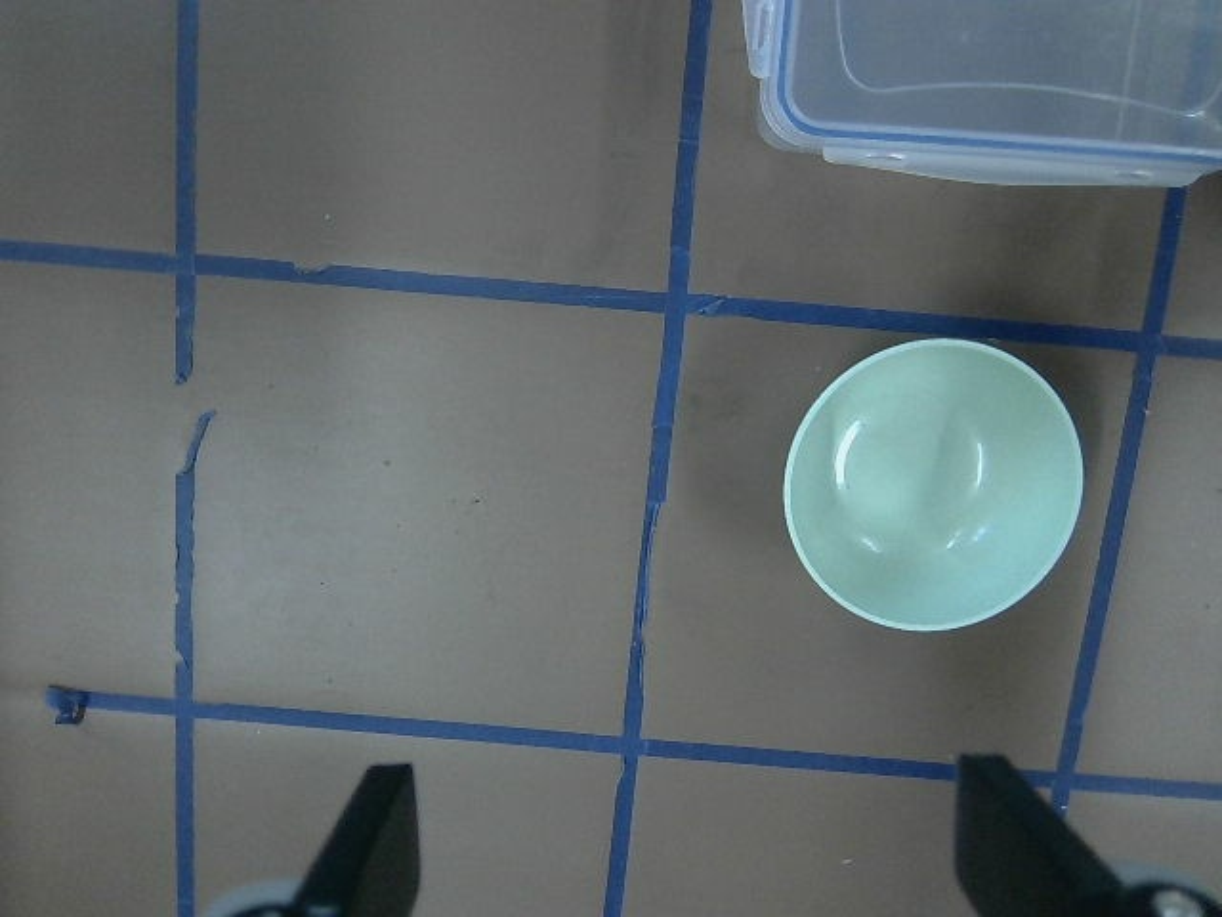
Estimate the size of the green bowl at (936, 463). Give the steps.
Physical size ≈ 13.4 cm
Opposite edges: (785, 485), (1081, 485)
Apparent size = 1081 − 785 = 296 px
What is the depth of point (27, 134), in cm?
43.5
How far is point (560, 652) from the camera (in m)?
0.480
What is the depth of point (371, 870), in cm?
11.9
